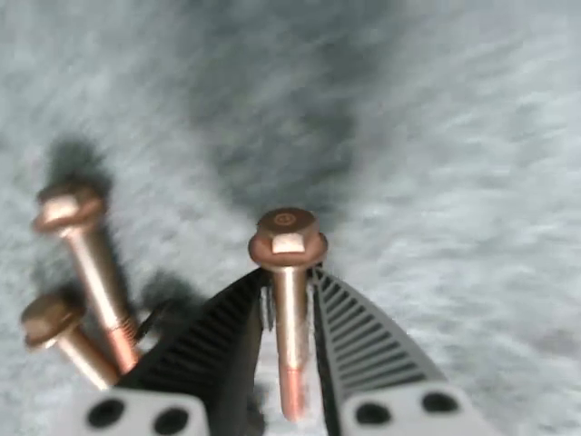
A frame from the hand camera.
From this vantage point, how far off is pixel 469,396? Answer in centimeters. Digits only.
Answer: 16.3
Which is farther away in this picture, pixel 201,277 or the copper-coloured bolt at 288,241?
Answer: pixel 201,277
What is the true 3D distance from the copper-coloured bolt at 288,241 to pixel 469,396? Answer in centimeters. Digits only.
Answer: 11.5
